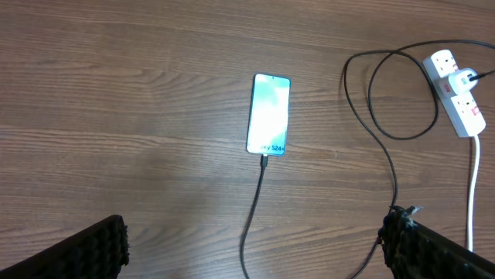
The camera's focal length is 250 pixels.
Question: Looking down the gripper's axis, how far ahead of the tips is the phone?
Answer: ~0.388 m.

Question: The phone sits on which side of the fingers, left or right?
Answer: Right.

